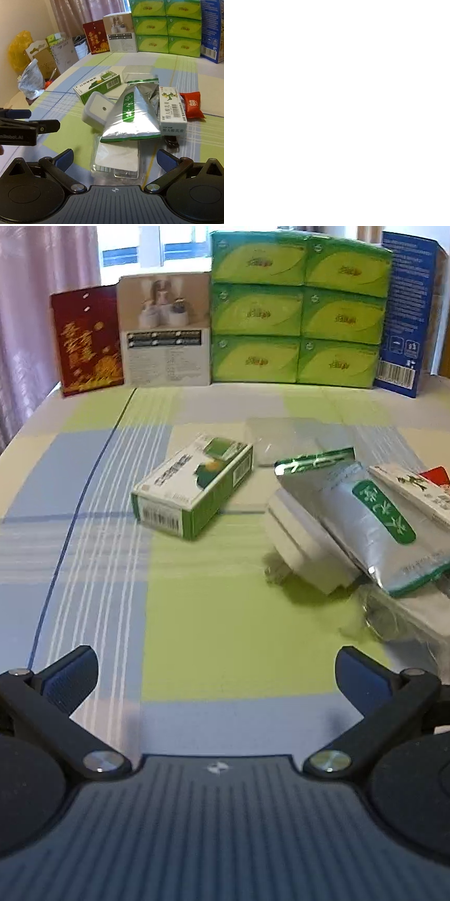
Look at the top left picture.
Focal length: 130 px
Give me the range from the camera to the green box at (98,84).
Roughly 12.3in

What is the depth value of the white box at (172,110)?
Roughly 7.2in

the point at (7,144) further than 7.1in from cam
Nope

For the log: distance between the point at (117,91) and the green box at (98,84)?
Roughly 2.1in

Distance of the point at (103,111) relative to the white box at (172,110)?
Roughly 4.5in

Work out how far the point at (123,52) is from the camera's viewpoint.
Roughly 20.8in

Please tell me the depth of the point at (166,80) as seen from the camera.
Roughly 12.5in

